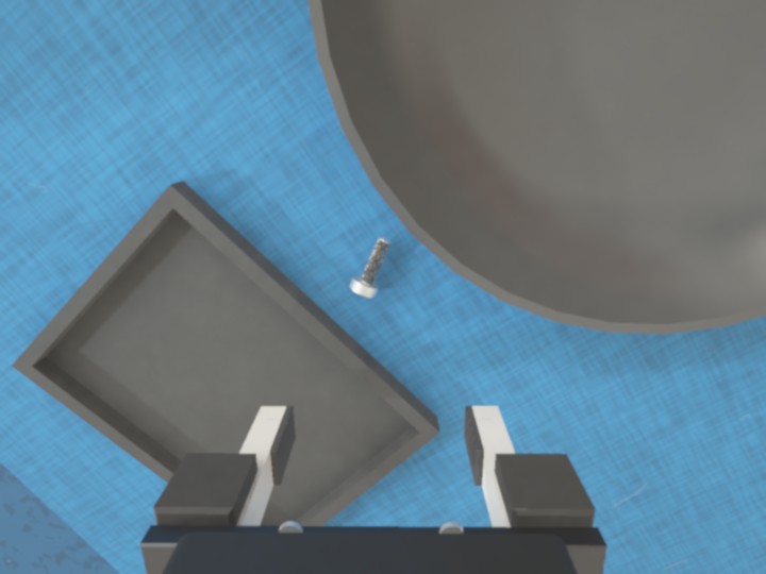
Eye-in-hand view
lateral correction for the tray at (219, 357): left
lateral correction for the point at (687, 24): right
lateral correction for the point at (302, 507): left
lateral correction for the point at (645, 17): right
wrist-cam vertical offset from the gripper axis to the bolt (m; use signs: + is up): 0.046
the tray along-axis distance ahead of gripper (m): 0.023
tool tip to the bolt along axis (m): 0.019
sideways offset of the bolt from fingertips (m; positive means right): -0.003
